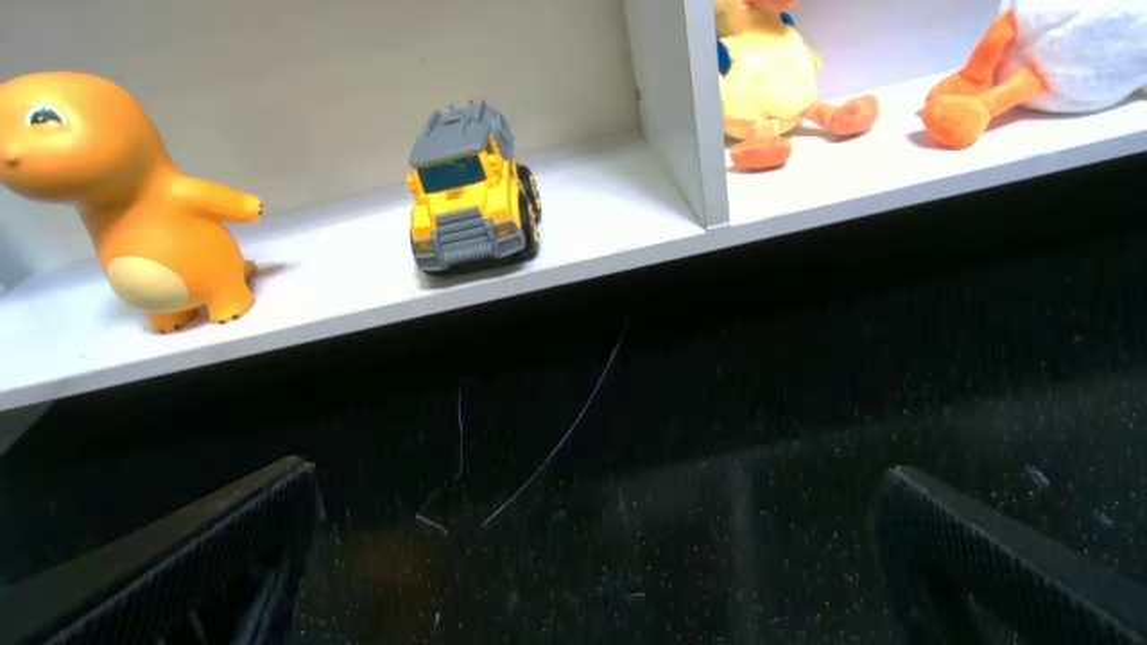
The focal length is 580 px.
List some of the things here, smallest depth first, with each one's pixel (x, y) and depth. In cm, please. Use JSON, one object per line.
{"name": "yellow toy truck", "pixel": [474, 201], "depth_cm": 28.3}
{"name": "white orange plush toy", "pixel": [1056, 56], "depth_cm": 28.6}
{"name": "orange dinosaur figurine", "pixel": [163, 244], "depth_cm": 30.1}
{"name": "yellow plush toy", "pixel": [769, 74], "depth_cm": 33.4}

